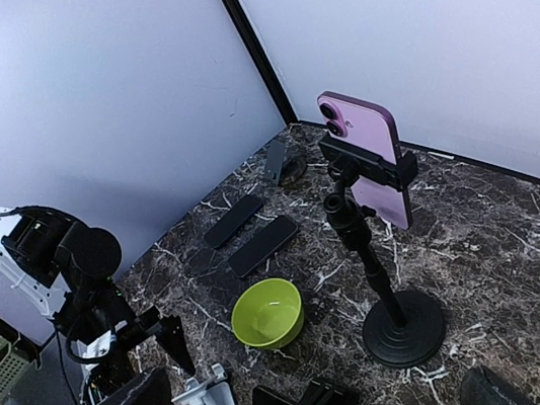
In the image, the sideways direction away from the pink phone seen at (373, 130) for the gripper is left.
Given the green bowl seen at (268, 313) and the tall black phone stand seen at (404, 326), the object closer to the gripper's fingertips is the tall black phone stand.
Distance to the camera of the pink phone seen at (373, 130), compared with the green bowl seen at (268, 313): closer.
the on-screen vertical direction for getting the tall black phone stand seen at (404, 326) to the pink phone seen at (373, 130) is up
